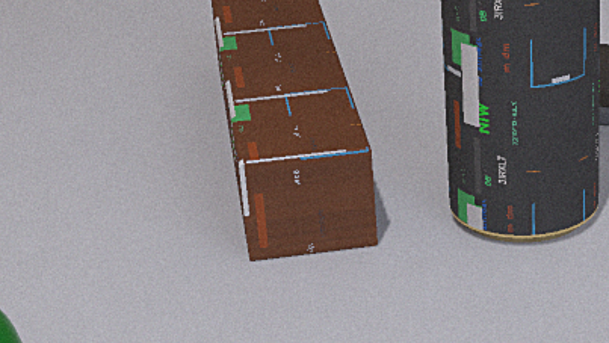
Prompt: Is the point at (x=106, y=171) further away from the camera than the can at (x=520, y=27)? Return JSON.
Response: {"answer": true}

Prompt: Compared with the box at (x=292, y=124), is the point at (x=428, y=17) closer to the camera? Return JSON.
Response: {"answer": false}

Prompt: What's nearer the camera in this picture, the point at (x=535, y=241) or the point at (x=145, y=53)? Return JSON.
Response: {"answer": "point at (x=535, y=241)"}

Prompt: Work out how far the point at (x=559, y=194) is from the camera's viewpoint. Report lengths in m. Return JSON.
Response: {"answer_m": 0.514}

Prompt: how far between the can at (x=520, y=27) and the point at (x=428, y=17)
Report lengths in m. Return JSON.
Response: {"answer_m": 0.247}

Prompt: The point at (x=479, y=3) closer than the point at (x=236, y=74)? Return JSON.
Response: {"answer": true}

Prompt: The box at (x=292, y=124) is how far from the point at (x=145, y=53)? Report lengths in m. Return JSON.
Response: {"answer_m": 0.196}

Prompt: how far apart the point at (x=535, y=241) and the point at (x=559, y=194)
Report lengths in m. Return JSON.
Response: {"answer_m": 0.020}

